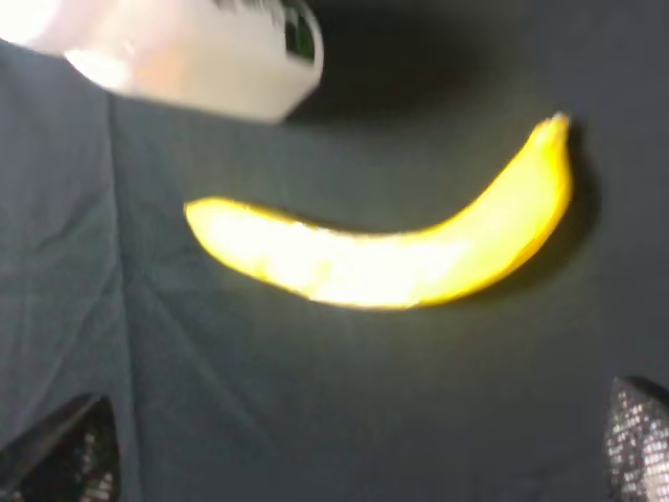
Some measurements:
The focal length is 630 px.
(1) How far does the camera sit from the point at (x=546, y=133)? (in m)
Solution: Maybe 0.26 m.
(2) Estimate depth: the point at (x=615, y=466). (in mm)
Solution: Roughly 127 mm.
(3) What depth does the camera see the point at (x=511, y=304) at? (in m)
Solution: Estimated at 0.29 m.
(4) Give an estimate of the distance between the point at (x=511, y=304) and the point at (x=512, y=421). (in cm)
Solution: I get 5 cm.
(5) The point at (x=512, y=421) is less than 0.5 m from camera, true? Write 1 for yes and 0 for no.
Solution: 1
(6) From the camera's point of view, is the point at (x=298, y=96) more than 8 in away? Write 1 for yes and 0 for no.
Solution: 1
